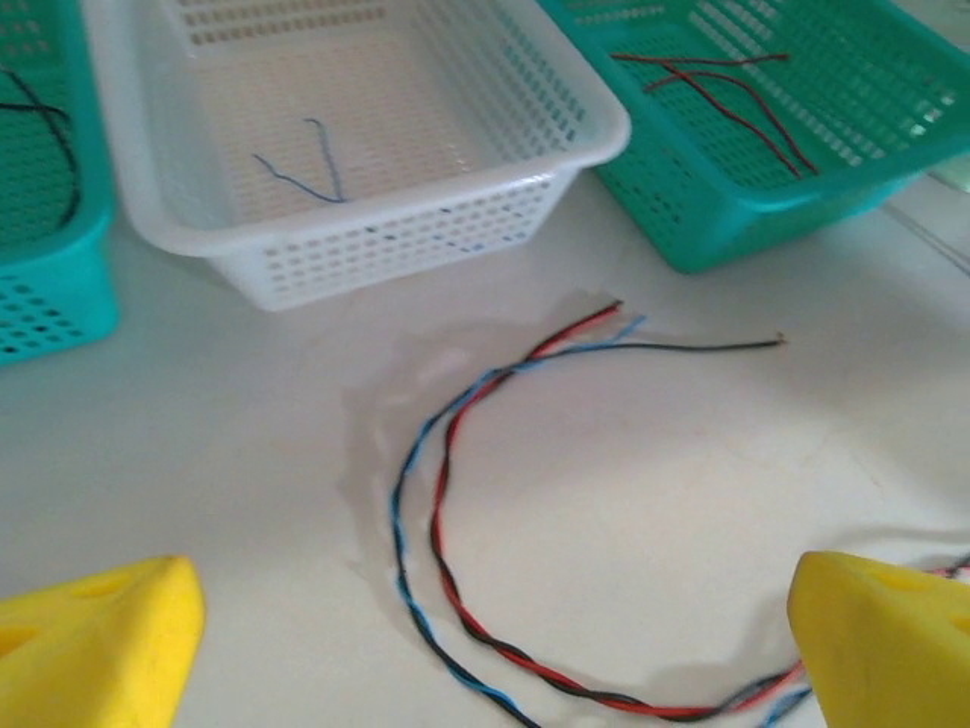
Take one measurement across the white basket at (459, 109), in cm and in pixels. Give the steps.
True span ≈ 25.1 cm
Edges: (114, 154), (614, 154)
Apparent span = 614 - 114 = 500 px
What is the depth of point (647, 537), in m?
0.32
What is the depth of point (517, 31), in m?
0.40
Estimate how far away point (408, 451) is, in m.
0.33
